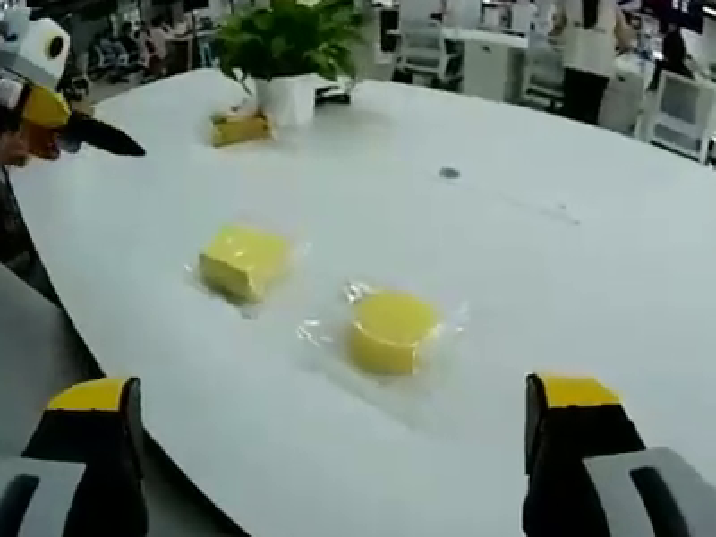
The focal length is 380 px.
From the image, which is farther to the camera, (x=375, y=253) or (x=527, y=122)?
(x=527, y=122)

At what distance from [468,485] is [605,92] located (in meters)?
2.999

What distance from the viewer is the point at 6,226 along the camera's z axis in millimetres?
1386

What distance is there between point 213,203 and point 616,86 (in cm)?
294.0

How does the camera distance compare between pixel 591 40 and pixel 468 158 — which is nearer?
pixel 468 158

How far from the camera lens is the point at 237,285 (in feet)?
1.339

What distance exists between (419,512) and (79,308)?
44.2 centimetres

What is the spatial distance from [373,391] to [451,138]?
0.629 m

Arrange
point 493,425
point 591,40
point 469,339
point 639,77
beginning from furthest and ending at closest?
point 639,77, point 591,40, point 469,339, point 493,425

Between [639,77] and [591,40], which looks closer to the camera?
[591,40]

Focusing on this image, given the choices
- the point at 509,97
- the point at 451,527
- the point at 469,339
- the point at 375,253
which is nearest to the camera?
the point at 451,527

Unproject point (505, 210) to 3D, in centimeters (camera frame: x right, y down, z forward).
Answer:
(22.9, -8.4, 55.0)

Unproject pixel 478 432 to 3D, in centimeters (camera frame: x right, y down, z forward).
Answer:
(10.2, 14.1, 28.9)

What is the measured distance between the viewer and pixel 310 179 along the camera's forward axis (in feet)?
2.088

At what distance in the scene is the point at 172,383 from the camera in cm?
32.3

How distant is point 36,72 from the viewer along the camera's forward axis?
21.3 centimetres

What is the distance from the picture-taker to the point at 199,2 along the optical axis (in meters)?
4.123

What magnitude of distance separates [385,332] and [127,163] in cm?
74.0

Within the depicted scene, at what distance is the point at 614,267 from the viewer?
435 mm

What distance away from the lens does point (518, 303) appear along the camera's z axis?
40.2 cm

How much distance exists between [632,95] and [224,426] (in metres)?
3.177

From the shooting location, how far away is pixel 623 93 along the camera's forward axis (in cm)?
212.1

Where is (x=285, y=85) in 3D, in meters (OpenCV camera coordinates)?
(-0.160, -0.409, 0.766)
